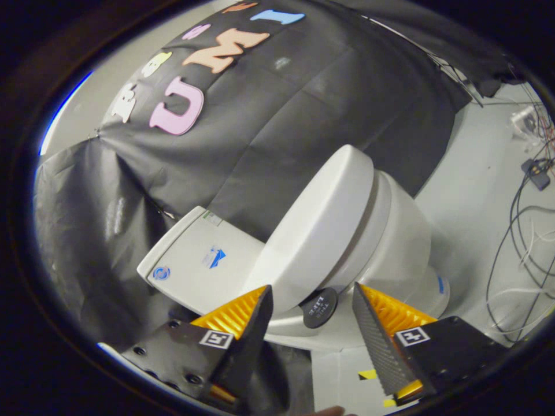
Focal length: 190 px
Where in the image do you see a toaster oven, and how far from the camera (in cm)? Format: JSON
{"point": null, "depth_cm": null}
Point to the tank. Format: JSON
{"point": [195, 266]}
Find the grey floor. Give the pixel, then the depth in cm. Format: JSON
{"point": [473, 185], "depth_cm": 32.8}
